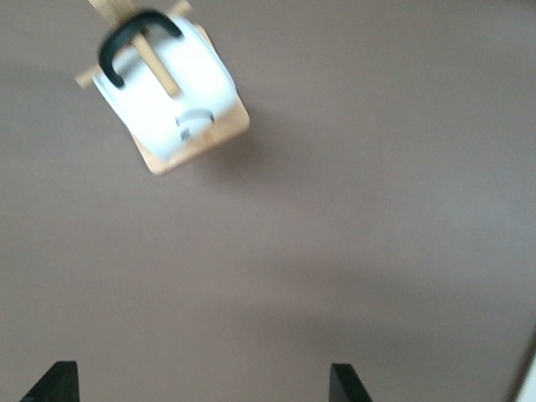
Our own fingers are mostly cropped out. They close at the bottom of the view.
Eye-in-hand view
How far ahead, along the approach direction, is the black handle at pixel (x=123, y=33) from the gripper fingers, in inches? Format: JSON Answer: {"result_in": 5.6}
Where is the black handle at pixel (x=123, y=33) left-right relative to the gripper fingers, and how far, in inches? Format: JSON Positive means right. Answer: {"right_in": -2.5}
